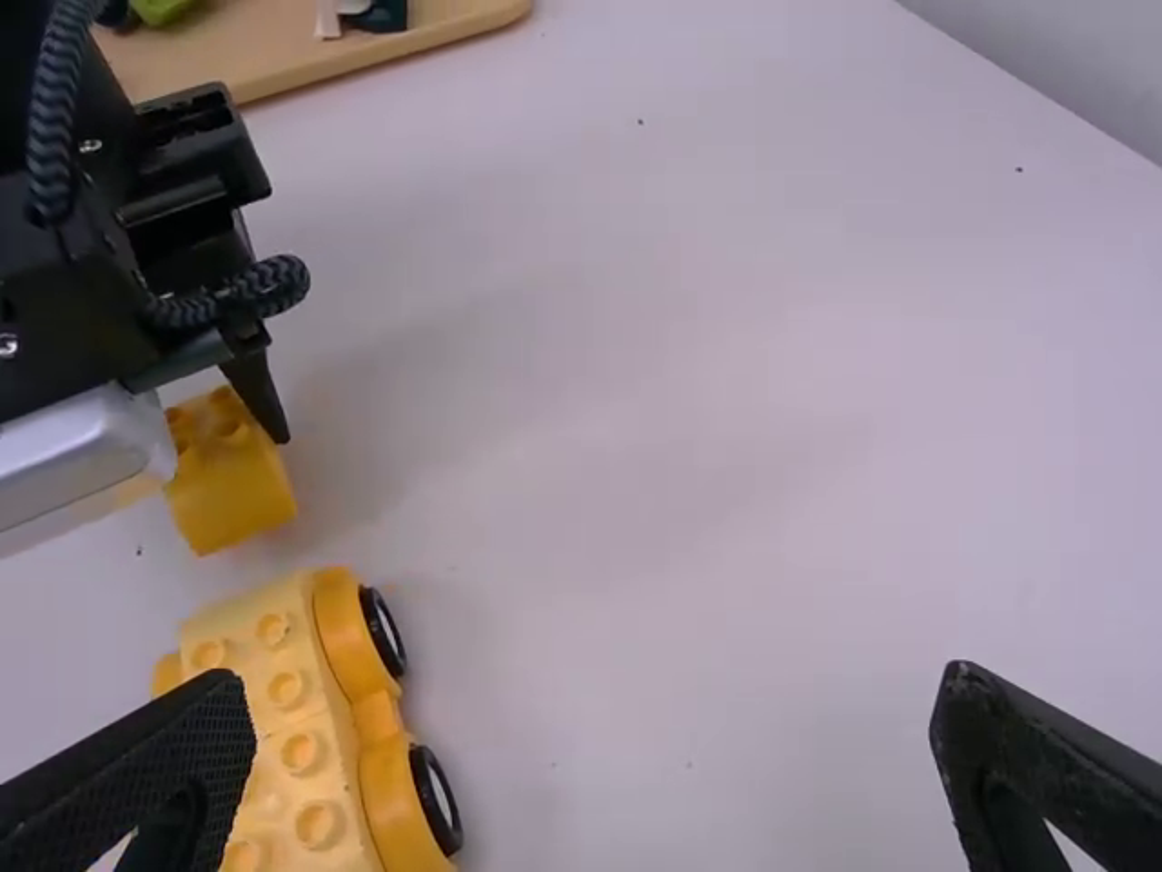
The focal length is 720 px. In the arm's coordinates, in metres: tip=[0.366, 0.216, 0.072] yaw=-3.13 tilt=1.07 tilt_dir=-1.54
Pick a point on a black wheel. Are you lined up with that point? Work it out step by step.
Black wheel: pixel (382, 625)
Where the gripper would land, going straight down: (614, 822)
Error right in the picture ~ -0.060 m
Error up in the picture ~ 0.045 m
Picture right, in the arm's axes = (cos(yaw), sin(yaw)) = (cos(-3.13), sin(-3.13)) = (-1.000, -0.012)
Picture up, in the arm's axes = (-sin(yaw), cos(yaw)) = (0.012, -1.000)
Move = error right * picture right + error up * picture up = -0.060 * (-1.000, -0.012) + 0.045 * (0.012, -1.000) = (0.061, -0.044) m
Target = tip + move = (0.366, 0.216) + (0.061, -0.044) = (0.427, 0.172) m
Length of the move = sqrt(0.061**2 + (-0.044)**2) = 0.075 m
Lined up (within 0.02 m)? 0.075 >= 0.02, so no
